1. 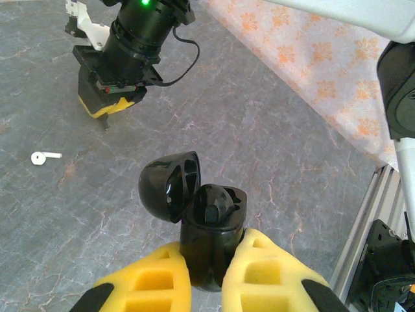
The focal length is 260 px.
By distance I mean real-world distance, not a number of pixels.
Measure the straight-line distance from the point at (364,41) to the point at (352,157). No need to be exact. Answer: They're about 265 mm apart.
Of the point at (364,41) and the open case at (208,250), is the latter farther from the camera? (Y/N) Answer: N
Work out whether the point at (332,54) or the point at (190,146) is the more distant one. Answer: The point at (332,54) is further.
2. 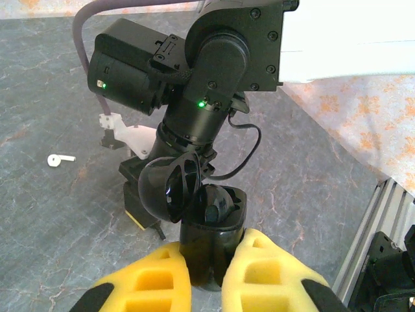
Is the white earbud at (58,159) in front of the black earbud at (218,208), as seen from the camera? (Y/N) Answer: N
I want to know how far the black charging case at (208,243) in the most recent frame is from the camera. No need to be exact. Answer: Around 75 mm.
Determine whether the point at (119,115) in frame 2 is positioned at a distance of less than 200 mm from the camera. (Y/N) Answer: N
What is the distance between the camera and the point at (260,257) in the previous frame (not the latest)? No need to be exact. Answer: Its depth is about 70 mm.
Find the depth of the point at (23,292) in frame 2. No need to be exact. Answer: It's 253 mm away.
